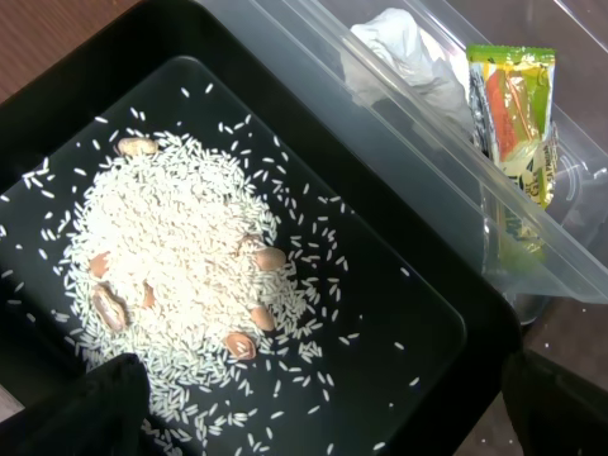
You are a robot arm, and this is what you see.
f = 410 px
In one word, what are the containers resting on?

Table

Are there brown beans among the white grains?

Yes, several.

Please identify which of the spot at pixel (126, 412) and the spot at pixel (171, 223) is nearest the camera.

The spot at pixel (126, 412)

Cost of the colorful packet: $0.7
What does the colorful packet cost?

It costs $0.7.

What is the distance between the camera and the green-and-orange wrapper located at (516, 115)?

241 millimeters

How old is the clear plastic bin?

I can't tell its age from the photo.

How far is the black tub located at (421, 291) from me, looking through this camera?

246 millimeters

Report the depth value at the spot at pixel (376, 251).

246 millimeters

